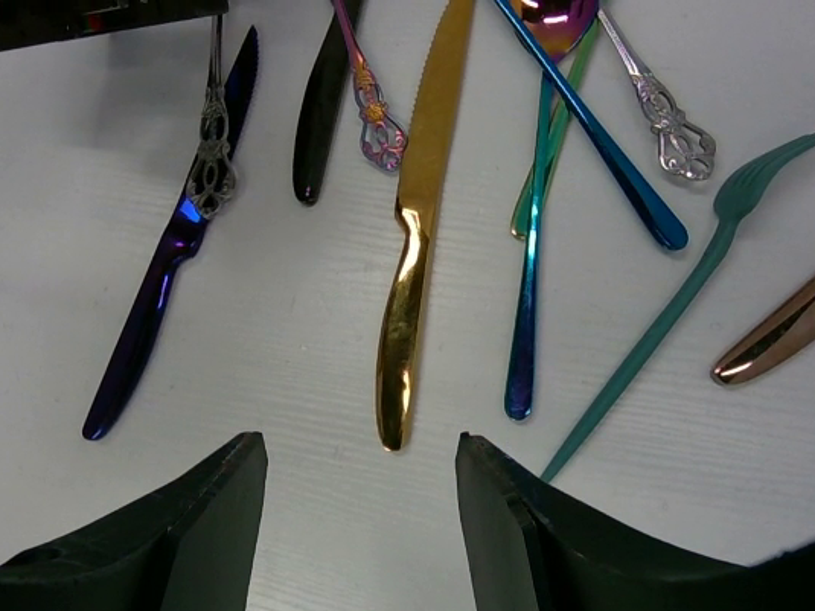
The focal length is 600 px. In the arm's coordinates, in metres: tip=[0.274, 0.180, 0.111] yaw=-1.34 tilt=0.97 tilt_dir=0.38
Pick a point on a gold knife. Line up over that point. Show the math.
Gold knife: at (439, 95)
Spot straight below the gripper: (417, 437)
Gap right in the image ≈ 0.013 m
Gap up in the image ≈ 0.149 m
Image right, in the arm's axes = (cos(yaw), sin(yaw)) = (cos(-1.34), sin(-1.34)) = (0.229, -0.973)
Image up, in the arm's axes = (-sin(yaw), cos(yaw)) = (0.973, 0.229)
Move = gap right * image right + gap up * image up = 0.013 * (0.229, -0.973) + 0.149 * (0.973, 0.229) = (0.148, 0.021) m
Target = tip + move = (0.274, 0.180) + (0.148, 0.021) = (0.422, 0.201) m
Length of the move = sqrt(0.148^2 + 0.021^2) = 0.149 m
Lined up before moving (within 0.02 m)? 0.149 >= 0.02, so no
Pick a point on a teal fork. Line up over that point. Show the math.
Teal fork: at (744, 189)
Spot straight below the gripper: (417, 437)
Gap right in the image ≈ 0.130 m
Gap up in the image ≈ 0.094 m
Image right, in the arm's axes = (cos(yaw), sin(yaw)) = (cos(-1.34), sin(-1.34)) = (0.229, -0.973)
Image up, in the arm's axes = (-sin(yaw), cos(yaw)) = (0.973, 0.229)
Move = gap right * image right + gap up * image up = 0.130 * (0.229, -0.973) + 0.094 * (0.973, 0.229) = (0.121, -0.105) m
Target = tip + move = (0.274, 0.180) + (0.121, -0.105) = (0.395, 0.075) m
Length of the move = sqrt(0.121^2 + (-0.105)^2) = 0.160 m
Lined up before moving (within 0.02 m)? 0.160 >= 0.02, so no
